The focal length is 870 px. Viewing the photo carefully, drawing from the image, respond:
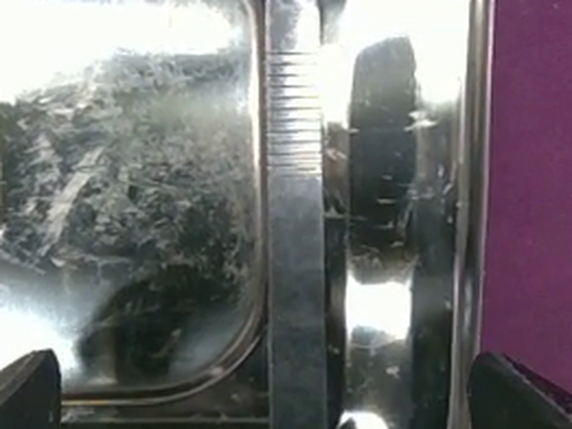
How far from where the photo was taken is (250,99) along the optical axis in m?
0.159

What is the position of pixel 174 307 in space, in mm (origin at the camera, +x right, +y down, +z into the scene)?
(-21, 18, 163)

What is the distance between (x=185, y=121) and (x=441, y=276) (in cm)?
5.6

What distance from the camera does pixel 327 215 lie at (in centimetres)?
16.1

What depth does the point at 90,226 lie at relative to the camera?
0.161m

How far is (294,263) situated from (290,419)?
30 mm

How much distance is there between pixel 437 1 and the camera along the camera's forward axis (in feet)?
0.514

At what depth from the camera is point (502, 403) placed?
0.419 feet

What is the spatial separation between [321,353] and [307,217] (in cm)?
2.6

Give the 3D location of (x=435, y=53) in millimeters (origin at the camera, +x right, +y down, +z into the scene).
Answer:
(27, -29, 158)

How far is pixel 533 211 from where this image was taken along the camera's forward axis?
165mm

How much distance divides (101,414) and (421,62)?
0.295 ft

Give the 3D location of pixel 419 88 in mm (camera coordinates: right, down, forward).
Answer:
(24, -23, 159)

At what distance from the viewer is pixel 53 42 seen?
15.6 cm

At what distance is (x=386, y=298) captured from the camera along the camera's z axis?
0.535 feet

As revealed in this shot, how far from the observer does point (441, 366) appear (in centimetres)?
16.4

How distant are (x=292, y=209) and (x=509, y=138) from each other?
4.3 cm
